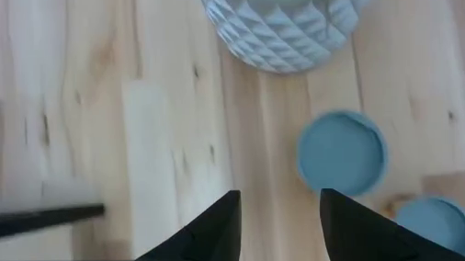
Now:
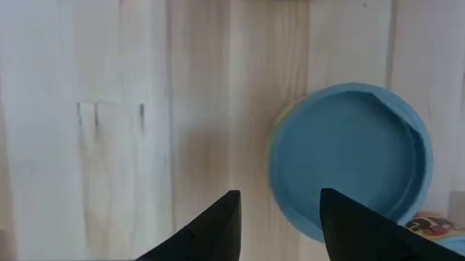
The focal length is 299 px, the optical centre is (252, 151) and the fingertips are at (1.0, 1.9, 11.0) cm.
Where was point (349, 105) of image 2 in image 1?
[334, 122]
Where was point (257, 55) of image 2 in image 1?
[279, 107]
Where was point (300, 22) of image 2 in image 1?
[302, 85]
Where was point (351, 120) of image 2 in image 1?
[337, 132]
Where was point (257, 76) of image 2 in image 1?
[280, 119]
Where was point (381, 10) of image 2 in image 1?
[349, 72]
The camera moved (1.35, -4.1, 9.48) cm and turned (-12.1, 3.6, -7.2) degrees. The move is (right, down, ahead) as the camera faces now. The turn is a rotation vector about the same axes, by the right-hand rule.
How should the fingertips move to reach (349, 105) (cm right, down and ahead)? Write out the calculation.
Match in image 1: (334, 122)
Lens distortion: small
Corrected for the turn = (334, 122) rotated by (12.1, -3.6, 7.2) degrees = (324, 67)
Shift in y = 67 - 105 = -38 px
Pixels from centre = 67 - 151 = -84 px
Depth = (focal length * move down - pixels from centre * move ahead) / shift = (299 * (-4.1) - (-84) * 9.48) / (-38) = (-1225.9 - (-796.32)) / (-38) = -429.58 / (-38) = 11.3 cm
Right of the camera = (x - centre x) * depth / focal length = (349 - 252) * 11.3 / 299 = 3.7 cm
Down from the camera = (y - centre y) * depth / focal length = (105 - 151) * 11.3 / 299 = -1.7 cm
Offset = (right, down, depth) - fingertips = (3.7, -1.7, 11.3) - (1.0, 1.9, 11.0) = (2.7, -3.6, 0.3) cm
If I closed now, would that point be between the fingertips? no
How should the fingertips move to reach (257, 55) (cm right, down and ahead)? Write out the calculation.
Match in image 1: (279, 107)
Lens distortion: small
Corrected for the turn = (279, 107) rotated by (12.1, -3.6, 7.2) degrees = (271, 43)
Shift in x = 271 - 257 = 14 px
Pixels from centre = 271 - 252 = 19 px
Depth = (focal length * move right - pixels from centre * move ahead) / shift = (299 * 1.35 - 19 * 9.48) / 14 = (403.65 - 180.12) / 14 = 223.53 / 14 = 16.0 cm
Right of the camera = (x - centre x) * depth / focal length = (257 - 252) * 16.0 / 299 = 0.3 cm
Down from the camera = (y - centre y) * depth / focal length = (55 - 151) * 16.0 / 299 = -5.1 cm
Offset = (right, down, depth) - fingertips = (0.3, -5.1, 16.0) - (1.0, 1.9, 11.0) = (-0.7, -7.0, 5.0) cm
If I closed now, would that point be between the fingertips? no
